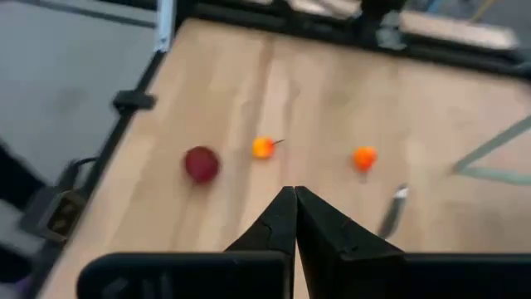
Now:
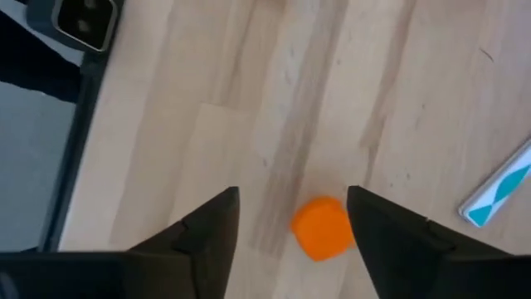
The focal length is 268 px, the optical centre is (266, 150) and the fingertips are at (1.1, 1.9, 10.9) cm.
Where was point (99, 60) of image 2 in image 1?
[60, 245]
